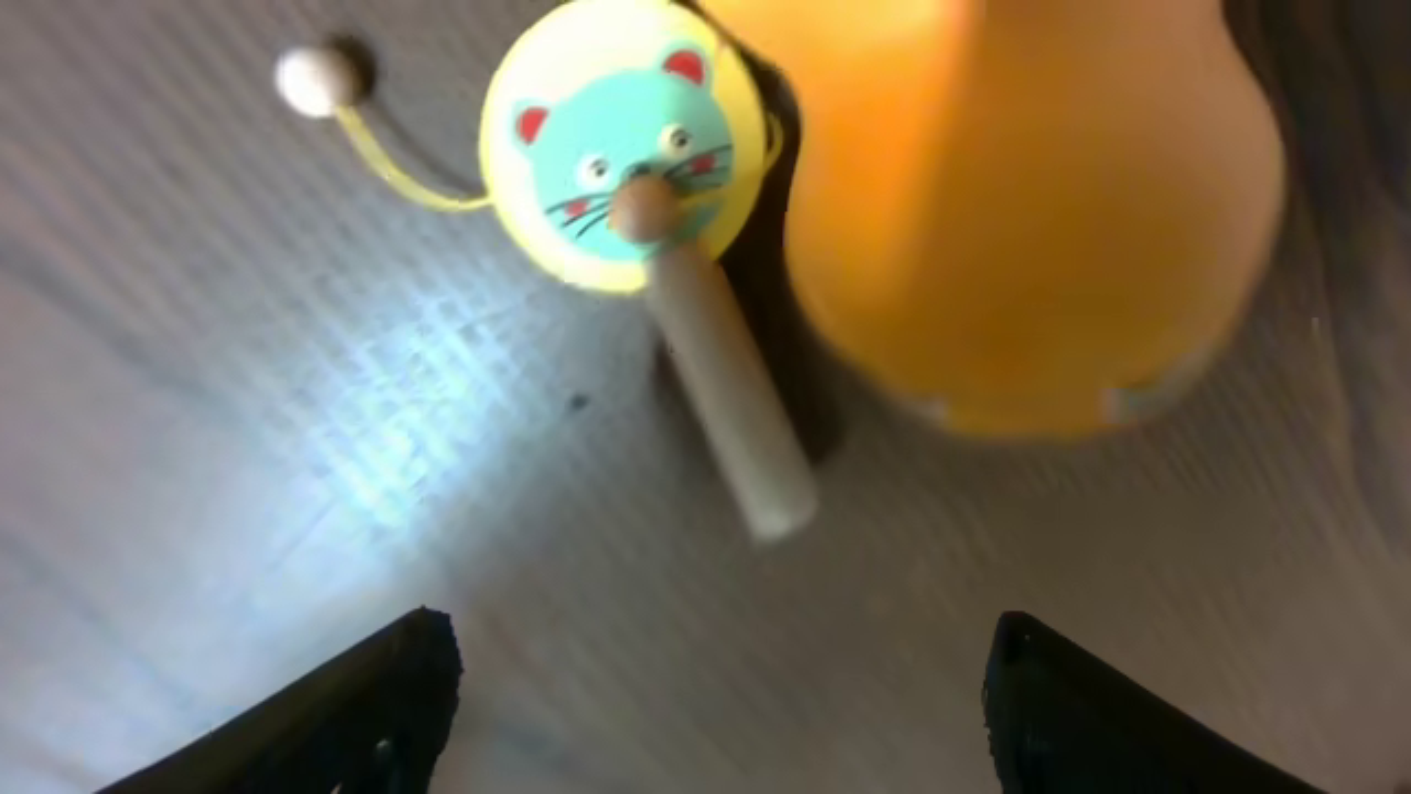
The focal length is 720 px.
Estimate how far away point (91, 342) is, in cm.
14.6
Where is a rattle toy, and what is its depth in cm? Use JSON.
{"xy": [629, 153], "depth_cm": 12.4}
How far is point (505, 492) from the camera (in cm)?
15.7
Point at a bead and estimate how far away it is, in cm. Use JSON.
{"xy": [320, 80], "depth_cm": 12.4}
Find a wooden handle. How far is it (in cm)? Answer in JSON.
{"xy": [728, 409], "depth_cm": 13.5}
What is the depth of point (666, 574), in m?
0.164
